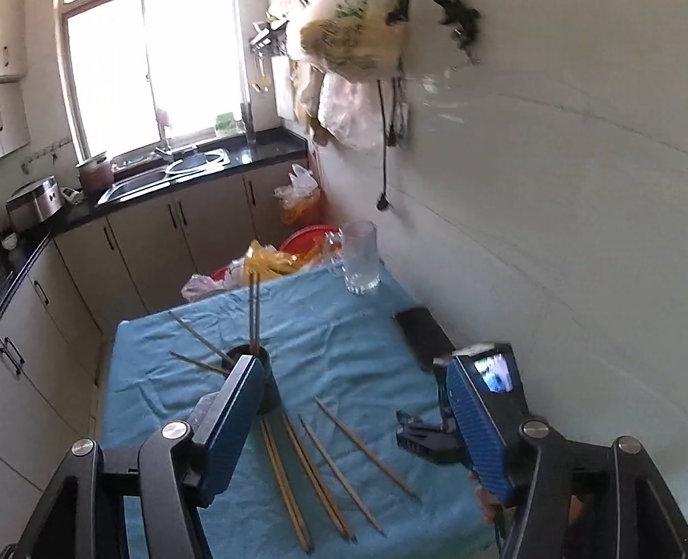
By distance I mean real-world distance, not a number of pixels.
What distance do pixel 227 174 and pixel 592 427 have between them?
1.663 meters

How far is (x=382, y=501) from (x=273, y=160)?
1530mm

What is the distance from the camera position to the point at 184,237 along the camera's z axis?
1.605m

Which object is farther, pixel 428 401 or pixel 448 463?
pixel 428 401

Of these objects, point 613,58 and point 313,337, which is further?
point 313,337

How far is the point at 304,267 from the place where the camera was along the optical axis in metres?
1.197

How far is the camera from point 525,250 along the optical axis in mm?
534

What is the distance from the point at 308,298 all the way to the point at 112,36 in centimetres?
210.1

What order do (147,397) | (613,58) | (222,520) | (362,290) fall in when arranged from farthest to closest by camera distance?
(362,290) > (147,397) > (222,520) > (613,58)

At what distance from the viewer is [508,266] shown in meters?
0.587

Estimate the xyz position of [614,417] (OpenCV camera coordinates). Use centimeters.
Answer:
(44.1, 23.2, 39.7)

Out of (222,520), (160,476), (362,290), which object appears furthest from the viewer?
(362,290)

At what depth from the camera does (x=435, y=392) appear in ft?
1.816

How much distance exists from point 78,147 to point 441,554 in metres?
2.461

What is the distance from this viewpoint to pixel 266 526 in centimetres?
37.7

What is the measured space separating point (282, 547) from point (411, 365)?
1.272ft

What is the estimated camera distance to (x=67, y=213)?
4.659 ft

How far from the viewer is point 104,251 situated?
1449 millimetres

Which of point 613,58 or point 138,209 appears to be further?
point 138,209

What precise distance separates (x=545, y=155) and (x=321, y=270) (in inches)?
23.77

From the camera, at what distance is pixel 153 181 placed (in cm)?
154.2

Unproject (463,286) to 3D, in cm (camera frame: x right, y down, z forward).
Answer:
(27.2, 1.6, 75.1)

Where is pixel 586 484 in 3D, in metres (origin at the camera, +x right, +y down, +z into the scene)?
(0.066, 0.058, 0.064)
